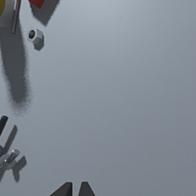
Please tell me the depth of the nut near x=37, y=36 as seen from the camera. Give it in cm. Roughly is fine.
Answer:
20 cm
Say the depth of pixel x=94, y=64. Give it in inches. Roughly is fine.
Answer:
7 in
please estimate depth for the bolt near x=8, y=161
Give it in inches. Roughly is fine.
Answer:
8 in
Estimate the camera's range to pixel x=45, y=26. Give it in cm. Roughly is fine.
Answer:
21 cm
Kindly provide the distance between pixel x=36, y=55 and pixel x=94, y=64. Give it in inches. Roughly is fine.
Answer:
3 in
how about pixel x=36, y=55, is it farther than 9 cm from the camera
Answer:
yes
